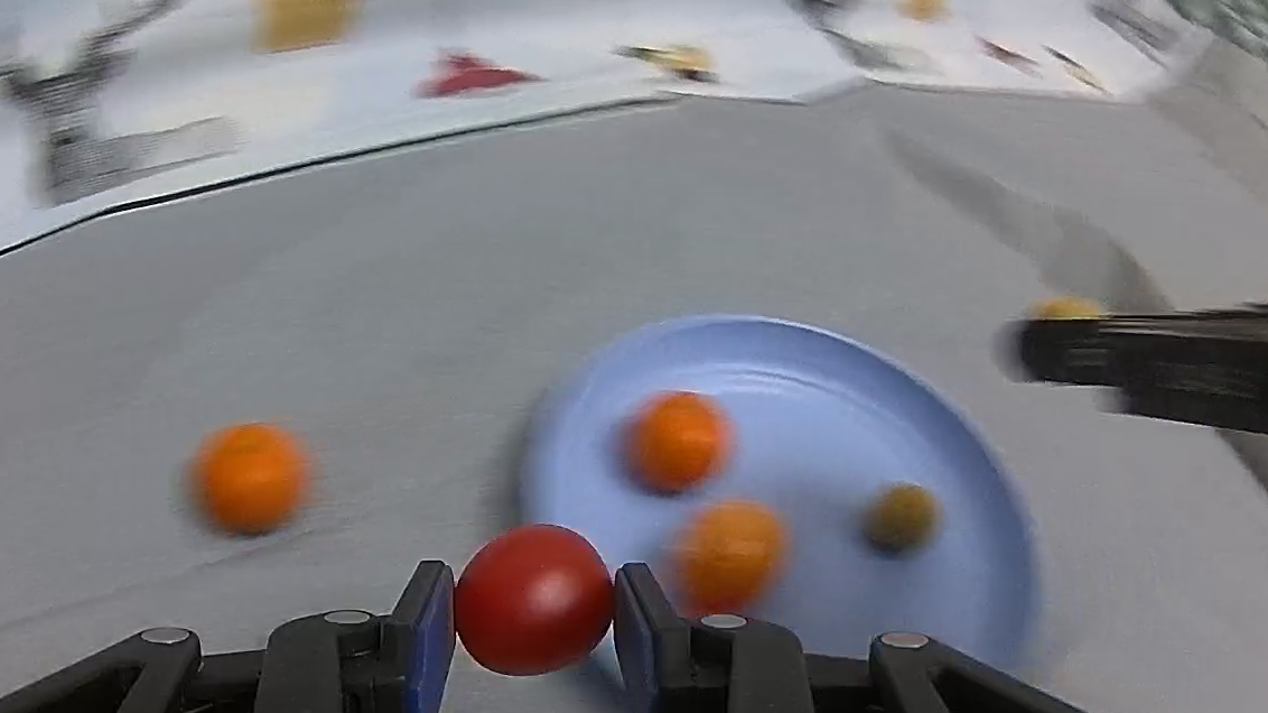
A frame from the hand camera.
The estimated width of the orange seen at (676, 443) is 0.04 m.
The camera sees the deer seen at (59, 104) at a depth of 0.41 m.
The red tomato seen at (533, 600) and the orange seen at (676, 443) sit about 0.17 m from each other.
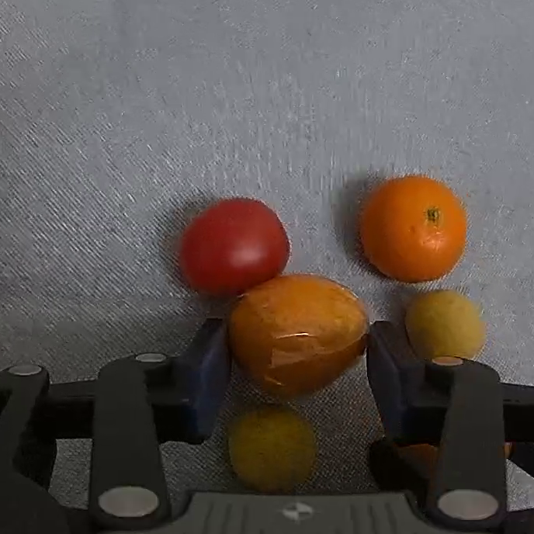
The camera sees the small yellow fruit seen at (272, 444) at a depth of 0.15 m.
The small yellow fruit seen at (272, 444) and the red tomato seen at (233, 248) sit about 0.06 m from each other.
